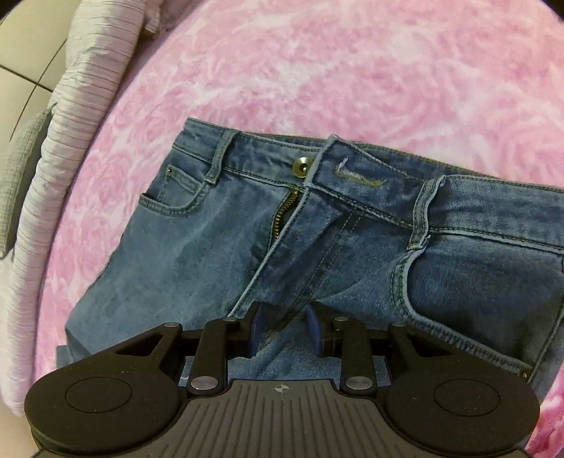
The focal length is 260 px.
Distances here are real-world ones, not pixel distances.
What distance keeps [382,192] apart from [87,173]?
565 mm

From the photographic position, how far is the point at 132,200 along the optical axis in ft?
1.011

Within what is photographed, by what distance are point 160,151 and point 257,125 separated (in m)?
0.151

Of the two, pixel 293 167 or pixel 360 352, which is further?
pixel 293 167

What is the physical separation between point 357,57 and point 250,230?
0.628 feet

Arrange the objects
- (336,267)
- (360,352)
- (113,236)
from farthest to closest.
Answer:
(113,236)
(336,267)
(360,352)

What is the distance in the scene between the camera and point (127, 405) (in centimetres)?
4.3

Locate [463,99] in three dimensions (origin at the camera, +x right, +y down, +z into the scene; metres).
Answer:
(0.147, -0.114, 0.148)

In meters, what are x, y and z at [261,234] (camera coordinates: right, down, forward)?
(-0.013, -0.006, 0.190)

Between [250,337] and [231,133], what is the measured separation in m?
0.181

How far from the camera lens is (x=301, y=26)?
9.46 inches

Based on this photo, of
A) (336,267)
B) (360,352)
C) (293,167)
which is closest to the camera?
(360,352)

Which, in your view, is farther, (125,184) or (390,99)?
(125,184)

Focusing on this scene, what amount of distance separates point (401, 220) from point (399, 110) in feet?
0.312

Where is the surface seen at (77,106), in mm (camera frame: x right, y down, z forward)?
(-443, -298, 387)

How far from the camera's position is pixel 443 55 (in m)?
0.160

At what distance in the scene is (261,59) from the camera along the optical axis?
252mm

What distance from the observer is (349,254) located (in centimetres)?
14.3

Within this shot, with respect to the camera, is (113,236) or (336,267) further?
(113,236)

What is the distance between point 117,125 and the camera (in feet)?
1.349

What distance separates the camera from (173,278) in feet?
0.719

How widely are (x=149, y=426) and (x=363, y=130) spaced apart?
0.678 ft

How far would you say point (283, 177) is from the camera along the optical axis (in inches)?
7.59
